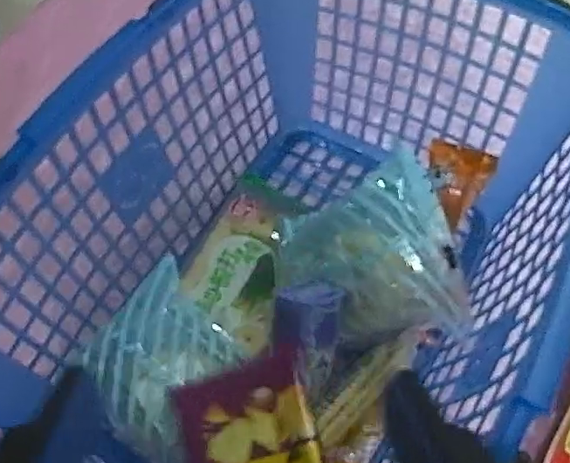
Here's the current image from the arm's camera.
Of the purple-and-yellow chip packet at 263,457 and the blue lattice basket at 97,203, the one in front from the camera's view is the purple-and-yellow chip packet.
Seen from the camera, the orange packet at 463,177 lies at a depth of 24.8 cm.
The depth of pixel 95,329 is 22.4 cm.
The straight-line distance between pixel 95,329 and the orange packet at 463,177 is 18.6 cm.
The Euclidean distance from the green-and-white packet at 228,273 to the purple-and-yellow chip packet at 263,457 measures 10.4 cm.
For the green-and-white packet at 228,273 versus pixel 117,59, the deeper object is the green-and-white packet at 228,273.
